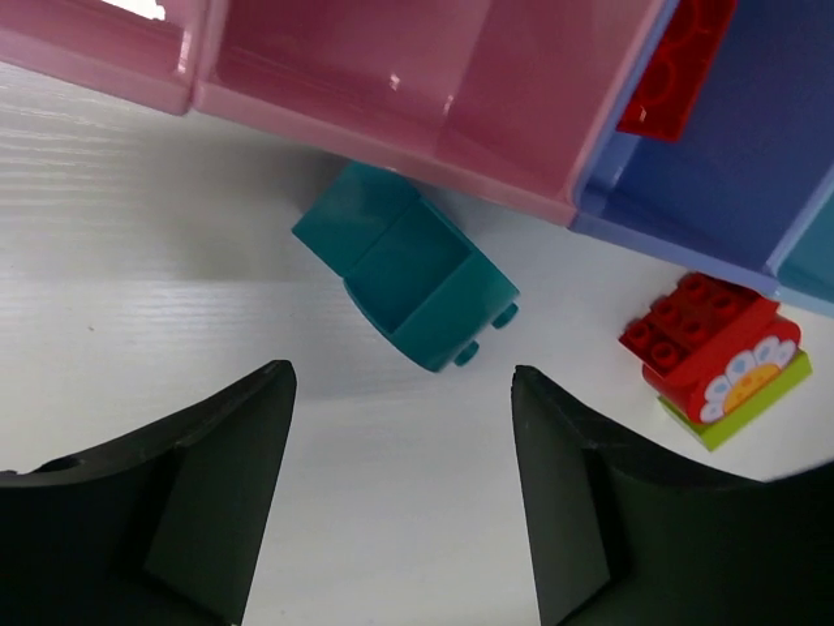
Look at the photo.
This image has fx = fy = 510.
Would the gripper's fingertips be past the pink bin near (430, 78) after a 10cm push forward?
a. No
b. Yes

b.

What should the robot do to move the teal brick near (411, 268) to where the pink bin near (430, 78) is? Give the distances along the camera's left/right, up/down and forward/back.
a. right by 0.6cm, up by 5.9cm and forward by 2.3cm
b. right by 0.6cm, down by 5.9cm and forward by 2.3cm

a.

